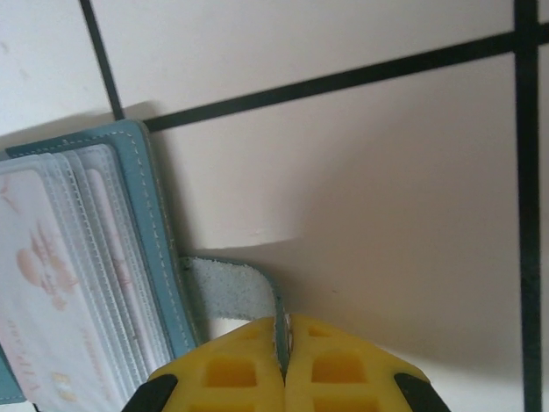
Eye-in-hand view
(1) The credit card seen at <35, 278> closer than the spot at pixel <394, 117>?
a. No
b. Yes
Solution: a
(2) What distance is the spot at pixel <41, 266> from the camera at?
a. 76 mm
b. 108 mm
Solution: b
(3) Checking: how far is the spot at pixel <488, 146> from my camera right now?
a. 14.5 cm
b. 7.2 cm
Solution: b
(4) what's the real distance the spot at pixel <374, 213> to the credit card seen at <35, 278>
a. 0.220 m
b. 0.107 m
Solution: b
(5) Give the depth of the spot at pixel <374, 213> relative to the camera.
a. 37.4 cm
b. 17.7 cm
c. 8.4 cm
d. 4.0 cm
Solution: c
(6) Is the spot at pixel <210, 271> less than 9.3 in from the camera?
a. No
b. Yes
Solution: b
